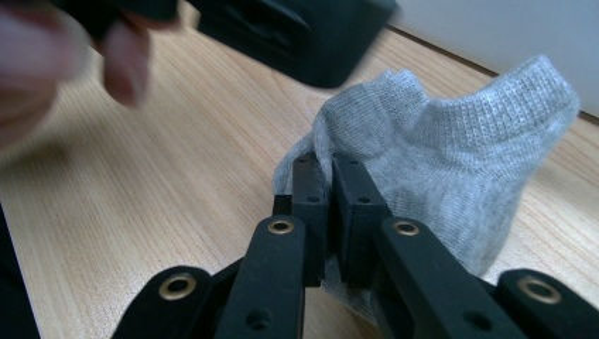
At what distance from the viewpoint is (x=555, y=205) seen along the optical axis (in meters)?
0.112

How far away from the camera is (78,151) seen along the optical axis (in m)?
0.147

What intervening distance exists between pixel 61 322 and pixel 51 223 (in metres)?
0.043

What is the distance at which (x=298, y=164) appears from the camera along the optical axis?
0.305ft

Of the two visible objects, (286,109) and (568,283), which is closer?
(568,283)

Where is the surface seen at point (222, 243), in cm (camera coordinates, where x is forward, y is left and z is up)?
(11.6, 2.9, -2.8)

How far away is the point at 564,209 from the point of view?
11.0 cm

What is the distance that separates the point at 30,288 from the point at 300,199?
113mm

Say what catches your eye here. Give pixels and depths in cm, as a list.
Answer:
- sock (454,157): 8.4 cm

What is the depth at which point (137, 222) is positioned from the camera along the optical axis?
124 mm

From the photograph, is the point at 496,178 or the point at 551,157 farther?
the point at 551,157

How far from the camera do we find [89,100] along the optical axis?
167mm

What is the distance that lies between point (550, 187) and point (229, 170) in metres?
0.127

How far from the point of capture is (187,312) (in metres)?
0.050

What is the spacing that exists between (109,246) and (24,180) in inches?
2.45

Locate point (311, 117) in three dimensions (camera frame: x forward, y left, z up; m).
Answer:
(0.145, -0.006, 0.024)

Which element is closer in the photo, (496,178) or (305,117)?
(496,178)

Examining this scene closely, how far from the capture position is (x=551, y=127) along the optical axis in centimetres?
7.4
